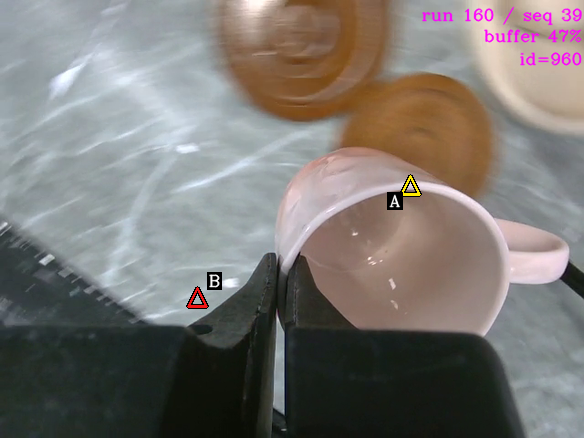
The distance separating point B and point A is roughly 21.6 centimetres.
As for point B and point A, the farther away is point B.
